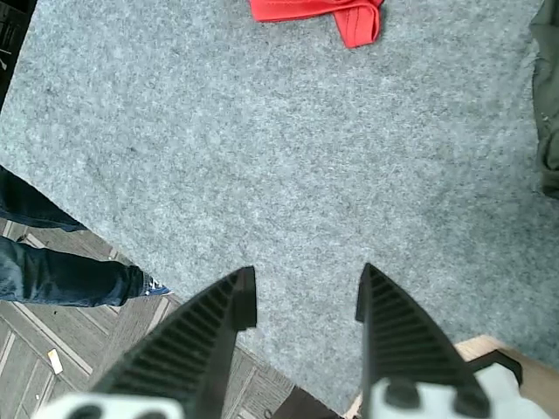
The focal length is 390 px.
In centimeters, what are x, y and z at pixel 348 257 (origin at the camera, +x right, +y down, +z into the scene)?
(4.4, 3.0, 24.5)

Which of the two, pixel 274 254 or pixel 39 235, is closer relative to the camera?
pixel 274 254

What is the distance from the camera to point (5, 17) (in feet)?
3.611

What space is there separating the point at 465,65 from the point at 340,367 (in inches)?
7.61

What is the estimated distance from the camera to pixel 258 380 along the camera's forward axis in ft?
3.524

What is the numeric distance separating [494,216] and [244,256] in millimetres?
156

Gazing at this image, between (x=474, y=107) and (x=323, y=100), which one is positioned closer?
(x=474, y=107)

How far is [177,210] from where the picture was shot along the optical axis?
29.6 centimetres

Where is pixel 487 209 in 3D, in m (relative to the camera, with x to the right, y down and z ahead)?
(0.114, 0.000, 0.215)

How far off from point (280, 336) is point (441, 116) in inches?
6.66

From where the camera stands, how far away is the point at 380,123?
238 millimetres

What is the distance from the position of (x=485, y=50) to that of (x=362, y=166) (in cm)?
8.9

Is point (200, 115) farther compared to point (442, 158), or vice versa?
point (200, 115)

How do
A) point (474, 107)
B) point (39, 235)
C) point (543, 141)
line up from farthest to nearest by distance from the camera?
point (39, 235)
point (474, 107)
point (543, 141)

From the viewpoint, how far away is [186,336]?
97mm

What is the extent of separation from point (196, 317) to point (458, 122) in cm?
18.6

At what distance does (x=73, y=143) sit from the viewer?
337mm

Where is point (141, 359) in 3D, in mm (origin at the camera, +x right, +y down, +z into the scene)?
(-31, 34, 89)

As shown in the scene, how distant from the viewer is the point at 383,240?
237 mm

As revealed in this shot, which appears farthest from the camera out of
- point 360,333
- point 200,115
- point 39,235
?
point 39,235

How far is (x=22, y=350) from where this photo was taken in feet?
4.599

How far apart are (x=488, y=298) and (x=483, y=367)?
1.51 inches

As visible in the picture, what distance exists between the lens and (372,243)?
239mm
